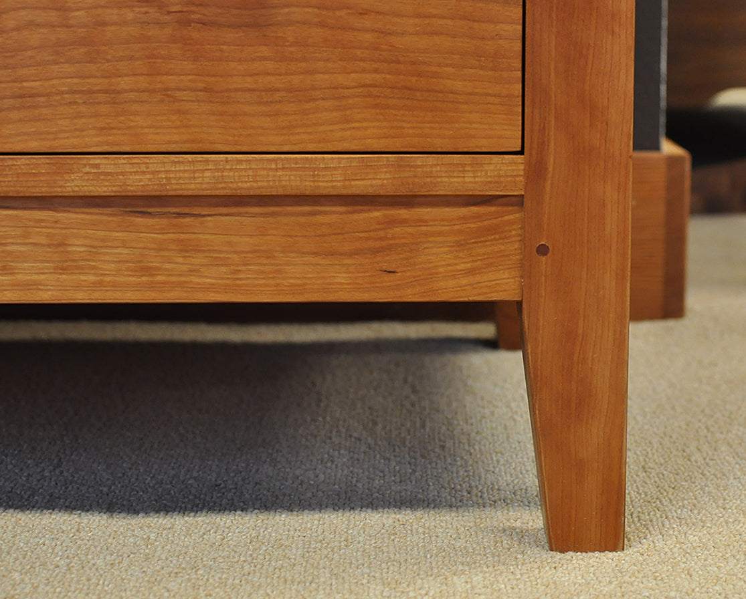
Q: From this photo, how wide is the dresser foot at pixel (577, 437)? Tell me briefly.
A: Something like 38 mm.
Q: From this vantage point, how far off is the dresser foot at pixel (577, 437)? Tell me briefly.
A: Around 503 mm.
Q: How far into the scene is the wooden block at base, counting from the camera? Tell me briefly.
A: It's about 826 mm away.
